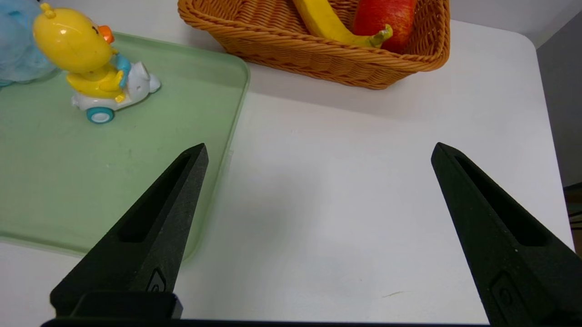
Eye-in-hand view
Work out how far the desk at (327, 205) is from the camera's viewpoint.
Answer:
32.0 centimeters
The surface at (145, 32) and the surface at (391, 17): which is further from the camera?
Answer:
the surface at (145, 32)
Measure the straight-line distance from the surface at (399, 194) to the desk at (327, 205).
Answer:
8.4 centimeters
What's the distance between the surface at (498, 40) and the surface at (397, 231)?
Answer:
35.2 centimeters
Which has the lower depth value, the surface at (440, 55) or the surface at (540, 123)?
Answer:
the surface at (440, 55)
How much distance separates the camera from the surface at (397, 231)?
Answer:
31.4 centimeters
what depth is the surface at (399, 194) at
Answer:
33.1 centimeters
